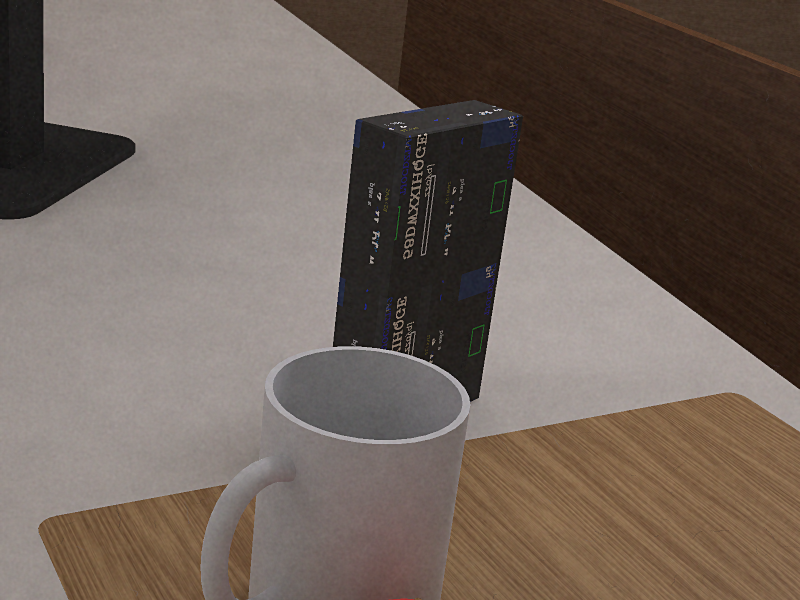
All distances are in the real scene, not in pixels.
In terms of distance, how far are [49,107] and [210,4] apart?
0.651 m

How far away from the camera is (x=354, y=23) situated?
3982 mm

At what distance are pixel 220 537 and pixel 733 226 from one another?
0.875m

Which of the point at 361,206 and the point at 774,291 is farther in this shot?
the point at 774,291

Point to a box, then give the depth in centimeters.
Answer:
(427, 233), 60.4 centimeters

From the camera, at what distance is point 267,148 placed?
111.5 cm

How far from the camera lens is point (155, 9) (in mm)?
1674

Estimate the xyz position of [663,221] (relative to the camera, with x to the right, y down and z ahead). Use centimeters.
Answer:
(28.7, -8.5, 130.1)

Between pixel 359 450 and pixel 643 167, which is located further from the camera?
pixel 643 167

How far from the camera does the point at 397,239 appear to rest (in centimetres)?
58.7

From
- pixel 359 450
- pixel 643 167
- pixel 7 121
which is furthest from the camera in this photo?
pixel 643 167

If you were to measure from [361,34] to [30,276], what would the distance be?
3.327 metres

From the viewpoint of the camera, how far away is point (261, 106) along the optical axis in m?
1.253

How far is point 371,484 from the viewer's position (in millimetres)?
433

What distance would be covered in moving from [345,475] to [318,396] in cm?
7.2

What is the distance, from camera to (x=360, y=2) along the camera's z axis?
12.974 ft

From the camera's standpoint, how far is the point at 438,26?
1845 millimetres

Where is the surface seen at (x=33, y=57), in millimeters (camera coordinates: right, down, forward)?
(-291, -193, 950)
